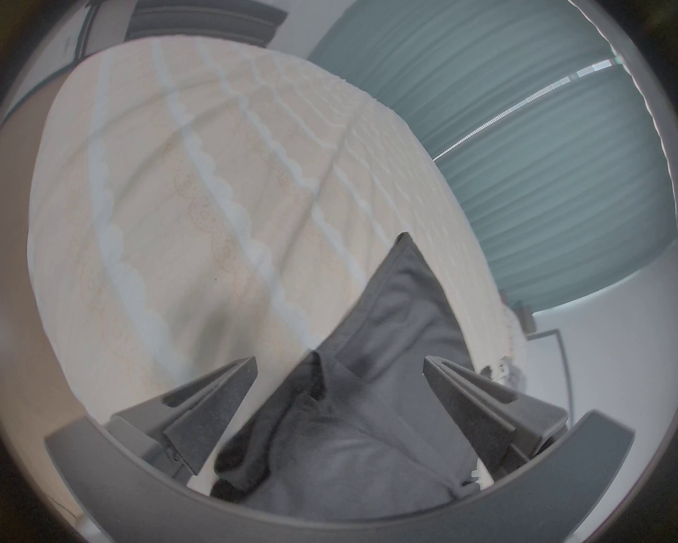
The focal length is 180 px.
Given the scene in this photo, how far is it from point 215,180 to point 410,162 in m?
0.546

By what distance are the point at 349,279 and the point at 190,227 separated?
0.128m

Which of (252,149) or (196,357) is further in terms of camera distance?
(252,149)

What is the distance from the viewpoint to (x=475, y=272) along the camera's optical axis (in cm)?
59.0

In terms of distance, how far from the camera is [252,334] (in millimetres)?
99

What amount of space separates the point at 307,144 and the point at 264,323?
0.655 ft

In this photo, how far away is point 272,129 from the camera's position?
0.162 metres

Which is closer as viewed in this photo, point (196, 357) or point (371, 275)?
point (196, 357)

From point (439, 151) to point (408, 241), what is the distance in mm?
1469

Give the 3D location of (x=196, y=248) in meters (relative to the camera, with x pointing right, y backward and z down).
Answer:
(-0.084, -0.091, -0.014)

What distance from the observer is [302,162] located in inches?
6.75

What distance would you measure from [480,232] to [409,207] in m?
1.465

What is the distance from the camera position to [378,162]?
30.9 centimetres

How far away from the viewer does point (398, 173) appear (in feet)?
1.186

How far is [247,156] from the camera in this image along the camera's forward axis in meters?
0.132

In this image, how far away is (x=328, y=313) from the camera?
139 millimetres

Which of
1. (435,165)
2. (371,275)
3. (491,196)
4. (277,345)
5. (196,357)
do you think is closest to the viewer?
(196,357)

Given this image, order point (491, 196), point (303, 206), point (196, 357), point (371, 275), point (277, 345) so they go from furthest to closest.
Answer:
1. point (491, 196)
2. point (371, 275)
3. point (303, 206)
4. point (277, 345)
5. point (196, 357)

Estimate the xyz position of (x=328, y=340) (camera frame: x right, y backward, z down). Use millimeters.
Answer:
(-7, -131, 51)

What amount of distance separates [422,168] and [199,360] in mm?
751

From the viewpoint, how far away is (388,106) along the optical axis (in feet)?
3.879

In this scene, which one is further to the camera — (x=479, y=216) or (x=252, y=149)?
(x=479, y=216)

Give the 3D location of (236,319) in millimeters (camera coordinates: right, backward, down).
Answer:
(-59, -96, 27)
